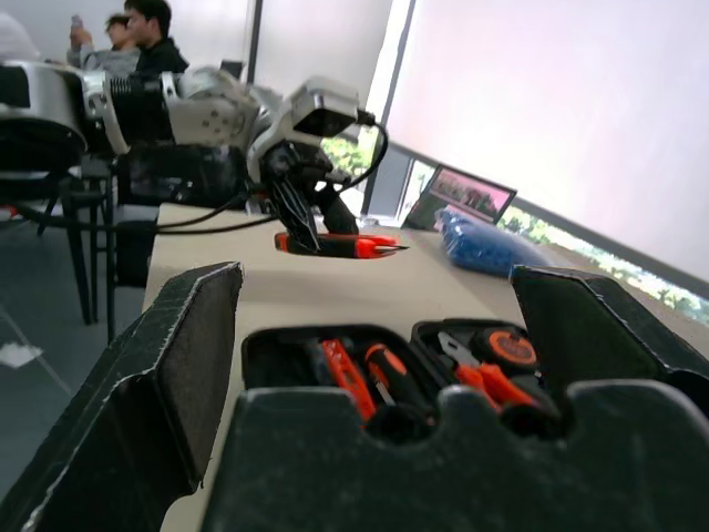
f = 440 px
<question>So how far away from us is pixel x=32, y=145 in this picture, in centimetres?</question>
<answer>~31.1 cm</answer>
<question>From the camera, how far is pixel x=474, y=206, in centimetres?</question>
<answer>~101.1 cm</answer>
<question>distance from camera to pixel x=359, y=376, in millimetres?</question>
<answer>~328 mm</answer>
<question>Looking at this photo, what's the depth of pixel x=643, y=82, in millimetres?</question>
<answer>~835 mm</answer>
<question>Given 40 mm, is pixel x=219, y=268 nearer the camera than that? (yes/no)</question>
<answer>No</answer>
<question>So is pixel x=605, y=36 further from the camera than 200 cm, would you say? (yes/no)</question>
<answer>No</answer>
